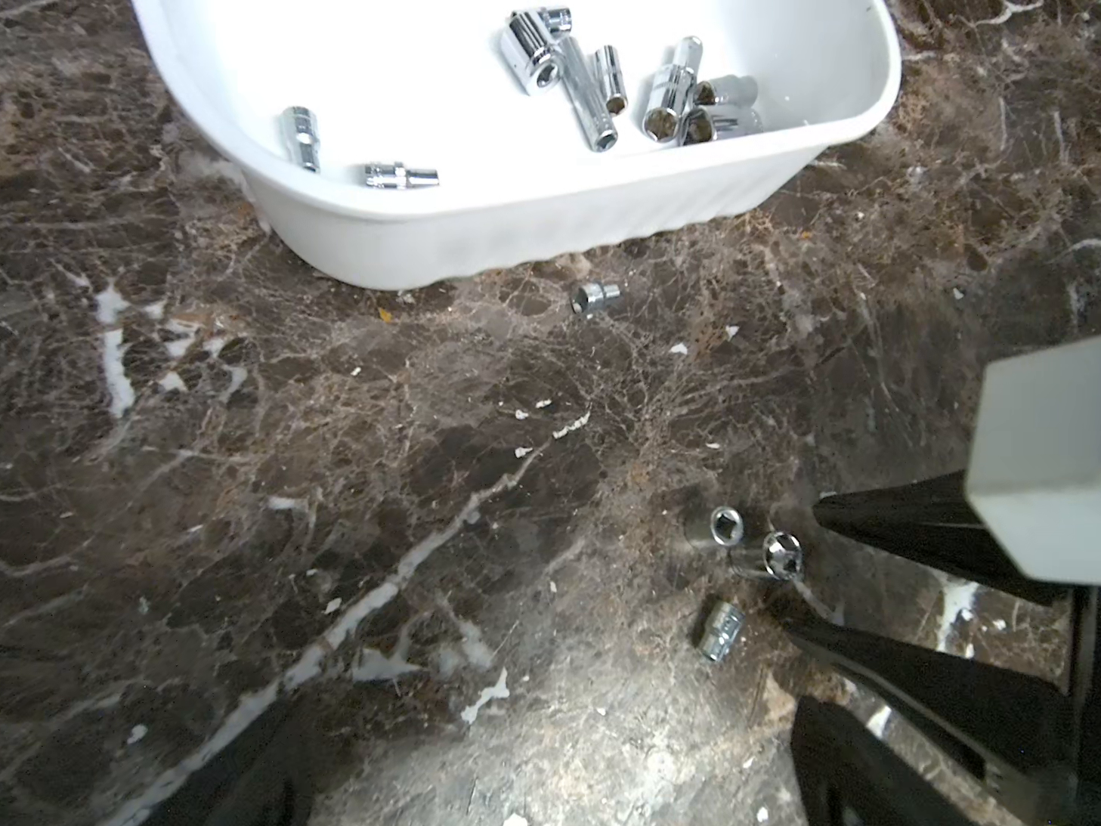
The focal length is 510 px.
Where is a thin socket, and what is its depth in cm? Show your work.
Pixel: (609, 69)
Edges: (602, 46), (618, 113)
Span in the image = √((618 − 602)² + (113 − 46)²) = 69 px
Physical span ≈ 3.0 cm
Distance from the camera = focal length × physical span / span in the image = 510 × 3.0 / 69 = 22.2 cm
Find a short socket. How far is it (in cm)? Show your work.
Pixel: (770, 558)
Edges: (728, 556), (802, 556)
Span in the image = 802 − 728 = 74 px
Physical span ≈ 2.7 cm
Distance from the camera = focal length × physical span / span in the image = 510 × 2.7 / 74 = 18.6 cm
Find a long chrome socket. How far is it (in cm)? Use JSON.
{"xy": [675, 82], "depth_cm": 21.7}
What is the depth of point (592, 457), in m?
0.190
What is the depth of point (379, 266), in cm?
15.5
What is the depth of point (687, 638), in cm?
18.5
